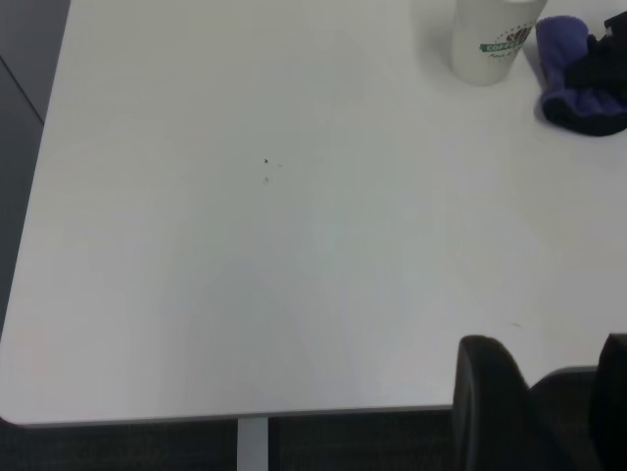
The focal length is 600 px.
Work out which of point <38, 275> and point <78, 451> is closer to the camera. Point <38, 275>
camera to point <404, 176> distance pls 56.4 cm
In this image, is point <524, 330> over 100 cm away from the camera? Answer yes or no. No
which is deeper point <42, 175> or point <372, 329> Point <42, 175>
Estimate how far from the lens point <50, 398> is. 47.8 cm
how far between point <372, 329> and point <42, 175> 34.5 cm
